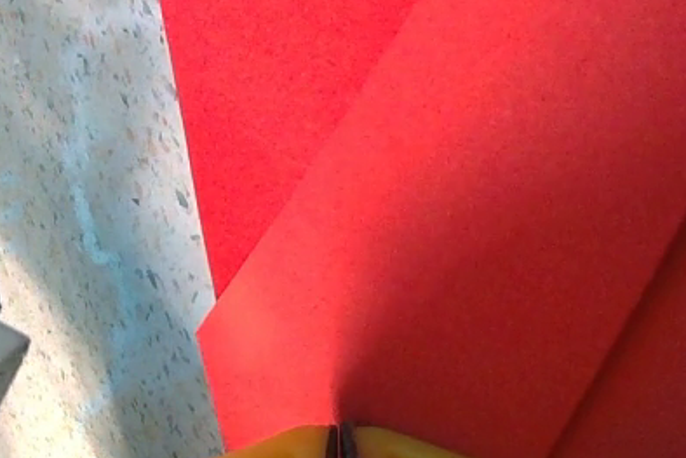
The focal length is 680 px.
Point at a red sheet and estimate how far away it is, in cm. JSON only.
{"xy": [451, 272], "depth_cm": 7.2}
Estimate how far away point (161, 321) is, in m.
0.142
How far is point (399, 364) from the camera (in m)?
0.081
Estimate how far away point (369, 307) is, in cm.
8.3
